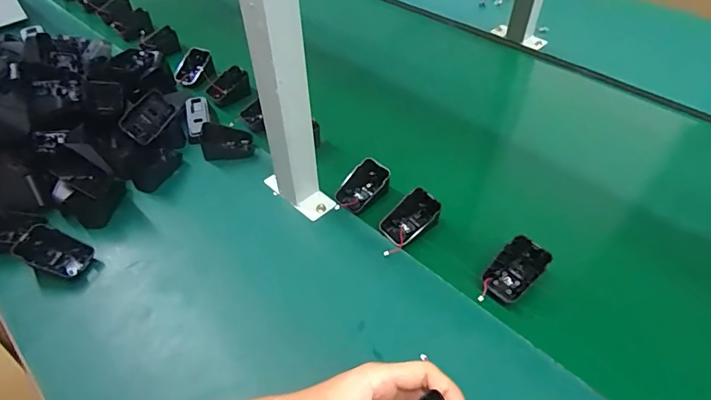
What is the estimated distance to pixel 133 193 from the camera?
1.843 ft

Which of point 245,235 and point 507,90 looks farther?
point 507,90

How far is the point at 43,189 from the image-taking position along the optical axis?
1.786 feet

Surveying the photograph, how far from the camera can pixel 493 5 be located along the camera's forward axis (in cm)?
97.0

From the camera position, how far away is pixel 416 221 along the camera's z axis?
0.54 metres

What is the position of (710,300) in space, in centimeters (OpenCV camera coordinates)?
(56.6, 16.0, 70.5)

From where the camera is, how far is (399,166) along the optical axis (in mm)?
874

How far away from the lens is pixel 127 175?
58.1 centimetres

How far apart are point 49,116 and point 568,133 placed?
79.4 centimetres

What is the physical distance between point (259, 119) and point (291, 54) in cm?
19.9

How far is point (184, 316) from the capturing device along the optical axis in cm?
45.2

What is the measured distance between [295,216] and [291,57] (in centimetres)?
18.7

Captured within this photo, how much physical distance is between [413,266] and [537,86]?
49.5 centimetres

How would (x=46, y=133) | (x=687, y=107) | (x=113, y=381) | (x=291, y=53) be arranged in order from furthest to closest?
(x=687, y=107) → (x=46, y=133) → (x=291, y=53) → (x=113, y=381)

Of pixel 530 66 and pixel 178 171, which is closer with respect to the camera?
pixel 178 171

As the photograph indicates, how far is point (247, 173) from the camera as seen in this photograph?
59.9cm

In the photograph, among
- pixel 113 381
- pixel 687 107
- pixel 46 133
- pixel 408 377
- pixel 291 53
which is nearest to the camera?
pixel 408 377

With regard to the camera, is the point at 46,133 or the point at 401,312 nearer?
the point at 401,312

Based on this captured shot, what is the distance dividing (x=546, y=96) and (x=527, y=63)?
7.5 cm

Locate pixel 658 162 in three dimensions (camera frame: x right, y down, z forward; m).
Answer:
(0.510, -0.064, 0.745)

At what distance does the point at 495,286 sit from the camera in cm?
47.9

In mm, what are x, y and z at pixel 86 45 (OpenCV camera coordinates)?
(-395, -226, 649)

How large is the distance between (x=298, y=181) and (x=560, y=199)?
0.53m
